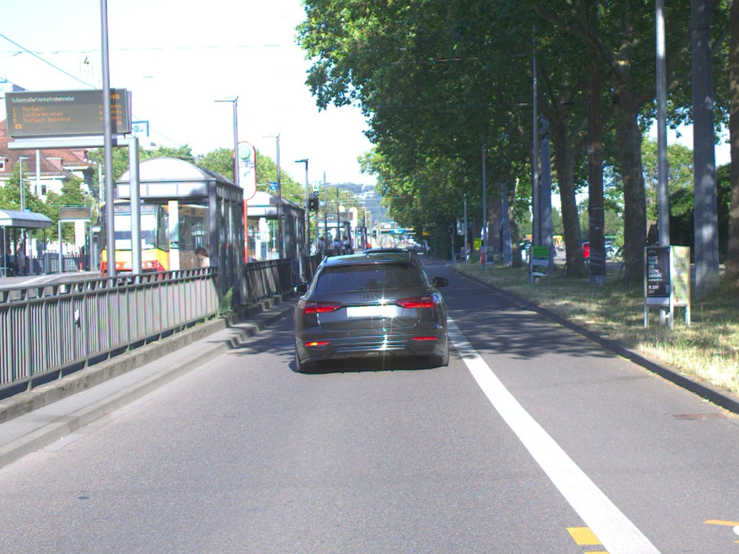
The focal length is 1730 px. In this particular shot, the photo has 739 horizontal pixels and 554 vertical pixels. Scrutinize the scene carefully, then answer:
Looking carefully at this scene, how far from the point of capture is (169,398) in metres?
18.5

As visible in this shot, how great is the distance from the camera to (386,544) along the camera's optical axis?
904cm

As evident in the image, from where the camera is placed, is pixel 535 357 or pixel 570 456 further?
pixel 535 357

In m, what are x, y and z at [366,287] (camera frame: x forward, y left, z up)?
(19.98, 0.03, -0.12)

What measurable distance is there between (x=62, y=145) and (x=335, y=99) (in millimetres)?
21431

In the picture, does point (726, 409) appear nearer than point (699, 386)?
Yes

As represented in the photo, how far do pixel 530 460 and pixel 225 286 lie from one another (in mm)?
18908

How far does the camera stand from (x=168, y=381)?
19.7 metres

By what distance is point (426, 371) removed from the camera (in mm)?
21109

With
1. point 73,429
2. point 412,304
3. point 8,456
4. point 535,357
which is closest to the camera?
point 8,456

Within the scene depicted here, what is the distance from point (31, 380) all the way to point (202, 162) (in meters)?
16.9

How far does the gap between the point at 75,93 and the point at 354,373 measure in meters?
5.75

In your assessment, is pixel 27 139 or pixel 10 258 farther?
pixel 10 258

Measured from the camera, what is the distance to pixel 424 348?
19.9m

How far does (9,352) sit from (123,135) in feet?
30.5

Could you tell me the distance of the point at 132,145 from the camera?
23.6m

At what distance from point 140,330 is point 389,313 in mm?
3395

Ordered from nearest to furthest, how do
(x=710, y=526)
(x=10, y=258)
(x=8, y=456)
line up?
(x=710, y=526)
(x=8, y=456)
(x=10, y=258)

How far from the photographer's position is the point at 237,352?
26.6m

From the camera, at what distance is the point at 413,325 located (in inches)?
782

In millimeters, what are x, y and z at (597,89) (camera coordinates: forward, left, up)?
(57491, -7572, 6191)

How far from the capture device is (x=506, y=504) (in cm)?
1039

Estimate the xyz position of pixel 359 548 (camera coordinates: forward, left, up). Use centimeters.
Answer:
(887, 5, -138)
